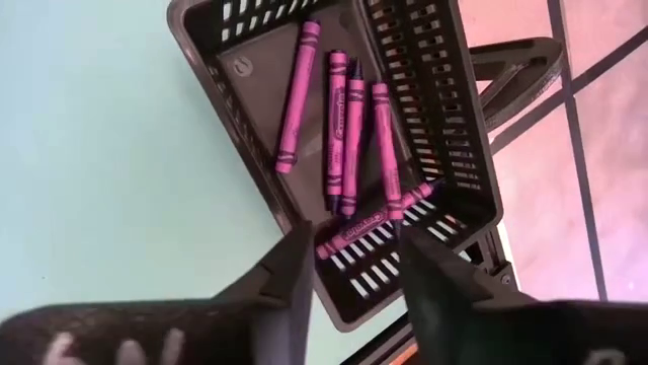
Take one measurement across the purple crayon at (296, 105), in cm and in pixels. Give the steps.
Physical span ≈ 7.8 cm
Endpoints: (284, 172), (312, 21)
Span in the image = √((312 − 284)² + (172 − 21)²) = 154 px
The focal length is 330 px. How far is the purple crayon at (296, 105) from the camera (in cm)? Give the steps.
Depth = focal length × physical span / span in the image = 330 × 7.8 / 154 = 16.7 cm
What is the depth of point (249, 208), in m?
0.18
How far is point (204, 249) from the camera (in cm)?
17.2
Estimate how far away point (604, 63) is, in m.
1.31
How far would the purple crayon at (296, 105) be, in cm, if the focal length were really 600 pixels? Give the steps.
Depth = focal length × physical span / span in the image = 600 × 7.8 / 154 = 30.4 cm
